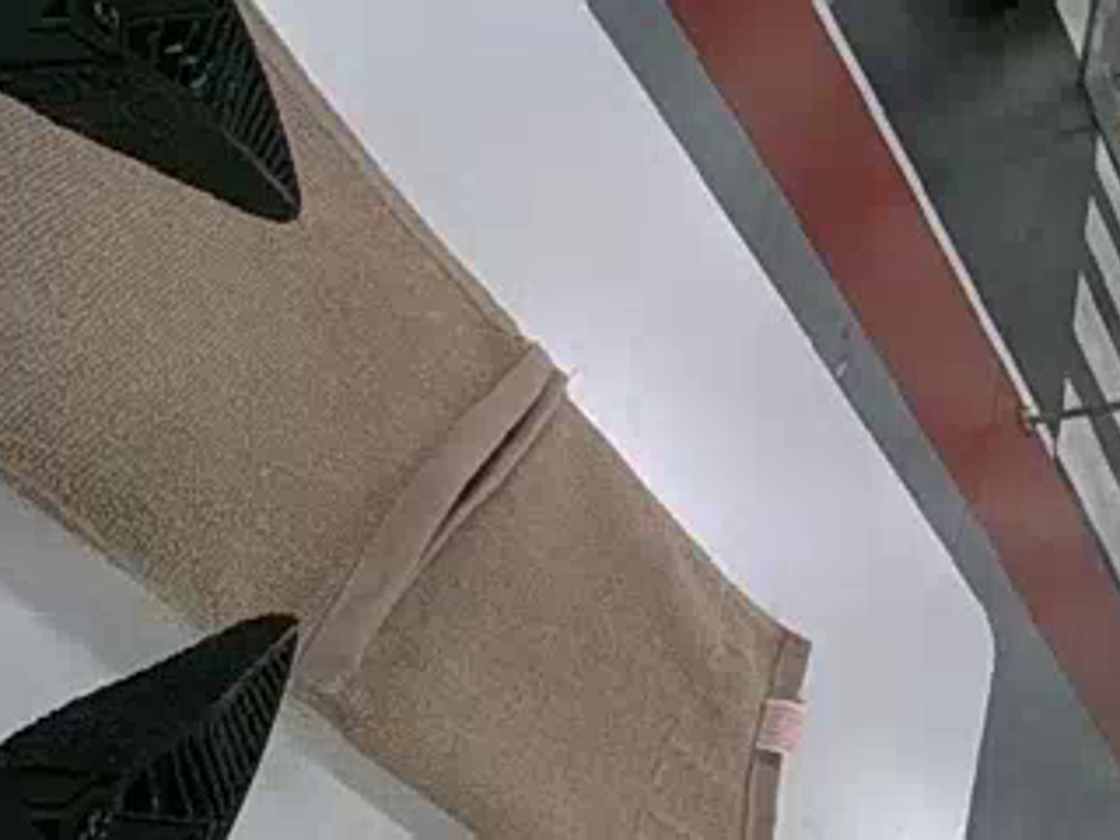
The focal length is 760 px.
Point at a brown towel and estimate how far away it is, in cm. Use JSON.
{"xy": [271, 400], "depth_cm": 26.3}
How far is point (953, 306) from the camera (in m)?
2.830
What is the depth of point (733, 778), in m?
0.377
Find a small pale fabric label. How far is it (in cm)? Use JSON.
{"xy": [785, 712], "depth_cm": 39.0}
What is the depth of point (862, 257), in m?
2.394
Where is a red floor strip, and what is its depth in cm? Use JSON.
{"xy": [778, 75], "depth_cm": 227.2}
